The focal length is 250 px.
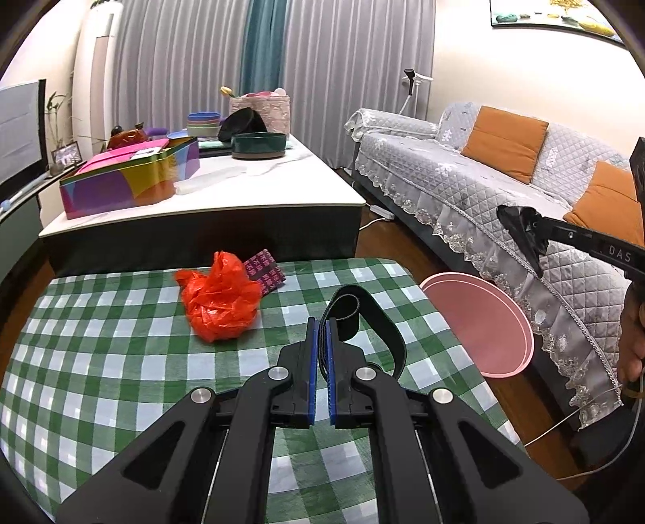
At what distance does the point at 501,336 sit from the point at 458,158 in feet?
3.421

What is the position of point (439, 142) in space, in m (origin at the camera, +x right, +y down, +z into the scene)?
(0.898, -0.929, 1.600)

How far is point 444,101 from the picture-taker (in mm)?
1666

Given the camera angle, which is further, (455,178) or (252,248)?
(455,178)

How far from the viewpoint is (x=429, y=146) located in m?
1.301

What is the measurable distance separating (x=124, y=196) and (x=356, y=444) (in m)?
0.433

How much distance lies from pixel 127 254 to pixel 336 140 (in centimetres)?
208.9

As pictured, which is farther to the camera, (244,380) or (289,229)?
(289,229)

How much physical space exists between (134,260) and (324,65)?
6.974 ft

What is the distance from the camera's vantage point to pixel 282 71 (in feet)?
5.111

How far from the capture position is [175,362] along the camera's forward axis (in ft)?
0.708

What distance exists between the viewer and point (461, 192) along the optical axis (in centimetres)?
75.2

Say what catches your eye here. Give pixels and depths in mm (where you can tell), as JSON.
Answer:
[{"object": "small pink patterned packet", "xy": [266, 270], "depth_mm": 324}, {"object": "checked bench", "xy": [100, 363]}, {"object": "black band", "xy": [364, 312]}, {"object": "crumpled red bag", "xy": [220, 300], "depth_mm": 232}]

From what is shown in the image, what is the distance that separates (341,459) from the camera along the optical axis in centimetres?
15.9

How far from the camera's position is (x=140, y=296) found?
28.4 centimetres

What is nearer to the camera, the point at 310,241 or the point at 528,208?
the point at 528,208

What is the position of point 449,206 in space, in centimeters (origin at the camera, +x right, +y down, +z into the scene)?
(47.0, -21.1, 82.0)

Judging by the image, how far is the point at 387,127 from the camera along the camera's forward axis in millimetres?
1522
